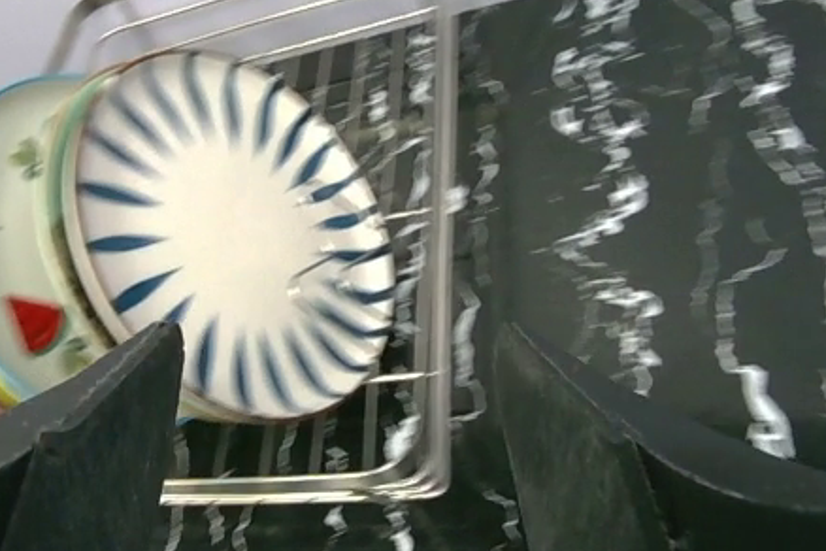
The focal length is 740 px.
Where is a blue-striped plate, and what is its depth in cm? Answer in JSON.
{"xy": [229, 229], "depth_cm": 38.1}
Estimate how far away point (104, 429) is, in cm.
10.0
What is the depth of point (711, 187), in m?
0.414
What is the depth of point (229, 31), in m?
0.610
